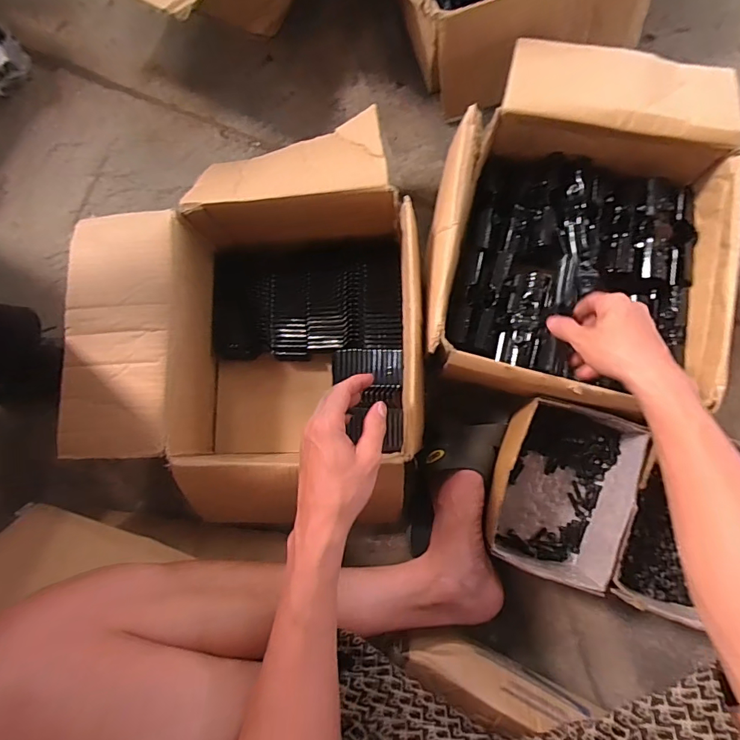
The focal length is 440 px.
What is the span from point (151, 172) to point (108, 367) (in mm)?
373

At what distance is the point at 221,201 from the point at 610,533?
61.2 centimetres

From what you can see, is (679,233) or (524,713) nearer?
(524,713)

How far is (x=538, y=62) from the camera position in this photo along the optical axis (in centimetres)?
55.0

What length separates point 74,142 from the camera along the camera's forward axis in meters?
0.750

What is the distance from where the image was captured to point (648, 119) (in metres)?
0.503

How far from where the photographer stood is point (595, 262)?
56.6cm

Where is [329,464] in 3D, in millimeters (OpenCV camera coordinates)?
(-34, 79, 371)

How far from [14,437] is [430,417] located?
2.249 feet

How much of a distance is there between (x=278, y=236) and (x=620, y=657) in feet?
2.356

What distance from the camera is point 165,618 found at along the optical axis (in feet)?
1.181

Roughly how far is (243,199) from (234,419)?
301mm

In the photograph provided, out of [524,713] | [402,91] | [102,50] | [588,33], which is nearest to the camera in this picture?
[524,713]

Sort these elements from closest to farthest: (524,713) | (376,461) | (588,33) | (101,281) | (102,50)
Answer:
1. (376,461)
2. (524,713)
3. (101,281)
4. (588,33)
5. (102,50)

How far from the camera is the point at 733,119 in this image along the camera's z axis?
0.493 m

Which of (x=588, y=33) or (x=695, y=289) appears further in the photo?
(x=588, y=33)

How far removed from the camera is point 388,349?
0.608 metres

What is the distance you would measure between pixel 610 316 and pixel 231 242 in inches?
19.39

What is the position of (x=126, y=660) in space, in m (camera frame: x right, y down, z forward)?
(-0.179, 0.214, 0.326)

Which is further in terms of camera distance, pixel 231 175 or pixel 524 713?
pixel 231 175

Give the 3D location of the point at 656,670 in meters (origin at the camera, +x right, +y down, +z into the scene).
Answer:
(0.360, 0.378, 0.555)

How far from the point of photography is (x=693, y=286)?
54.5 cm

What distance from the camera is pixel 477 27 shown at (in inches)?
22.56
